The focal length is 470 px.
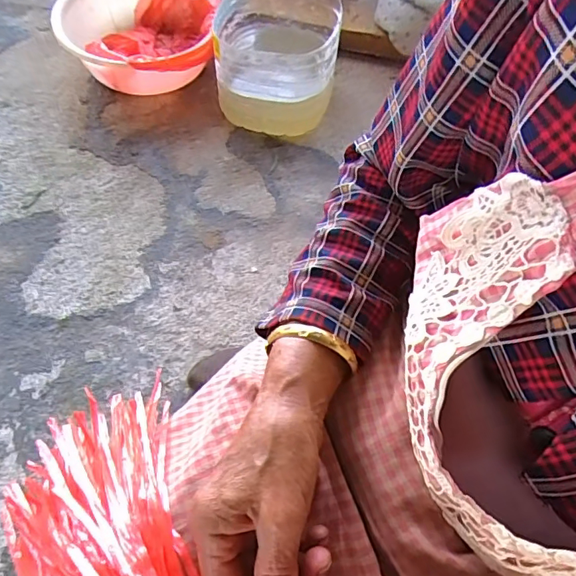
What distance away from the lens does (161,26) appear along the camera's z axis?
1.118 m

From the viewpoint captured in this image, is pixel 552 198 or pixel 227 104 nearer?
pixel 552 198

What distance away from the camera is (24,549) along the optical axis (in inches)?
13.17

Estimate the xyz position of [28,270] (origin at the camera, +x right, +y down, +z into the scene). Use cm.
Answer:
(-46.7, -3.1, 82.9)

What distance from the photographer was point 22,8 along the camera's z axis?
3.780 ft

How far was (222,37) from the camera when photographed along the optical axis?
3.190 feet

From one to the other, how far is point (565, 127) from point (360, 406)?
20.2 cm

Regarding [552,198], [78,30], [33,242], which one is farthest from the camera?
[78,30]

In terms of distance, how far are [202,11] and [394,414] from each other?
1.068 metres

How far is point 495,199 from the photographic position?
21.7 centimetres

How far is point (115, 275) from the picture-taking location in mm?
835

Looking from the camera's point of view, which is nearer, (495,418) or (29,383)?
(495,418)

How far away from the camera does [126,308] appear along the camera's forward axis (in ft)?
2.634

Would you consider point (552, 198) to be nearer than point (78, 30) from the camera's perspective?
Yes

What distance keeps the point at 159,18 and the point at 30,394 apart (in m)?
0.906

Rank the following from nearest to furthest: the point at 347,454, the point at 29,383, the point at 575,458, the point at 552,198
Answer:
the point at 552,198, the point at 575,458, the point at 347,454, the point at 29,383

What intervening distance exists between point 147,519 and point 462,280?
25.1 centimetres

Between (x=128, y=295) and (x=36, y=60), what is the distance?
2.290 feet

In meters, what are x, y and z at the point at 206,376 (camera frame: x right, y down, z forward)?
(-0.127, 0.137, 0.720)

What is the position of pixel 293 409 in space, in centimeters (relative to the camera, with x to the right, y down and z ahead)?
(0.3, 7.0, 27.0)

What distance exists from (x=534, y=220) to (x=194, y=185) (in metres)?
0.810

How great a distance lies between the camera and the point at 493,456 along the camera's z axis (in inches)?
10.57

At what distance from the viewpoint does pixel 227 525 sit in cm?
25.2
